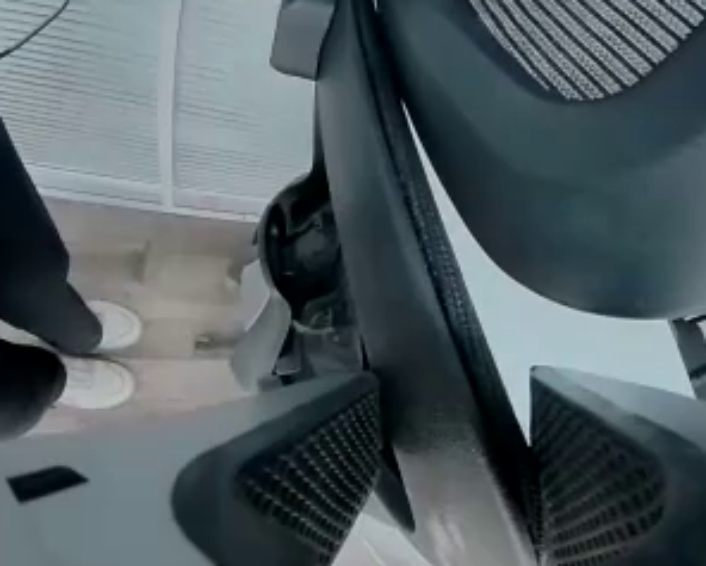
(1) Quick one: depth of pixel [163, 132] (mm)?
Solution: About 794 mm.
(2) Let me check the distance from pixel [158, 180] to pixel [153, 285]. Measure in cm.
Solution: About 34.4 cm.
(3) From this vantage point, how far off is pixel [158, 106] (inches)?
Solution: About 28.6 in.
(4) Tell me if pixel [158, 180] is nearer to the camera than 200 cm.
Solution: Yes.
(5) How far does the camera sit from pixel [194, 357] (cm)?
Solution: About 116.5 cm.
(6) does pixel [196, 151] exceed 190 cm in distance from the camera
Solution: No.
